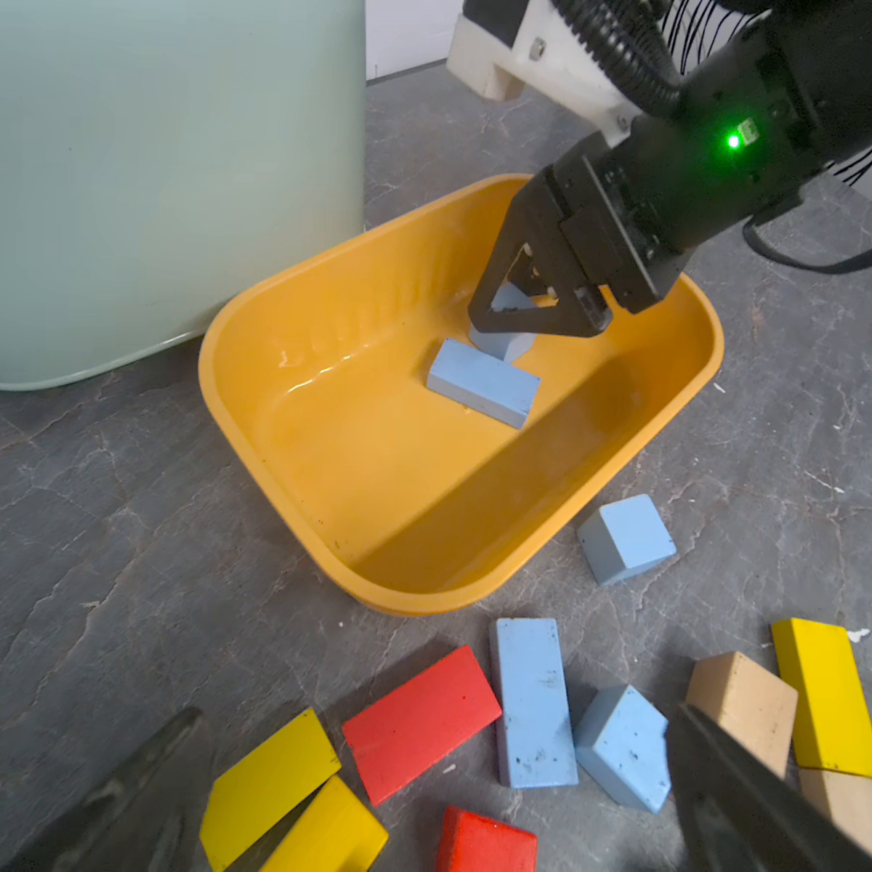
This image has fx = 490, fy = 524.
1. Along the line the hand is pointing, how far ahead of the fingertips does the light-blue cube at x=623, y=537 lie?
Approx. 12.4 cm
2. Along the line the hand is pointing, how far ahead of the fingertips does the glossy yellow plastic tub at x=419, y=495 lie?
Approx. 15.1 cm
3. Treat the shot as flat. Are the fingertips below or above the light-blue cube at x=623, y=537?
Below
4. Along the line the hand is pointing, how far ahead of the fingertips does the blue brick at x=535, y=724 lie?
Approx. 6.7 cm
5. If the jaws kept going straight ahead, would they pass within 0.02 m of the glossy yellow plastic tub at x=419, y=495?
No
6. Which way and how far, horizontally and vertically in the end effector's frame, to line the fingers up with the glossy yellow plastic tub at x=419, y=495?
Left by 0.9 cm, then down by 5.1 cm
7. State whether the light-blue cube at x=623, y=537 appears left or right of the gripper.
Right
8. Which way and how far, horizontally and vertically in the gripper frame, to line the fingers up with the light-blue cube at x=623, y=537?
Right by 8.8 cm, then down by 5.5 cm
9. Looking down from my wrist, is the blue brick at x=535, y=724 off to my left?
No
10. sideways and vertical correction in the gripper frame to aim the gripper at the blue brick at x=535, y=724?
Right by 4.1 cm, then down by 10.1 cm
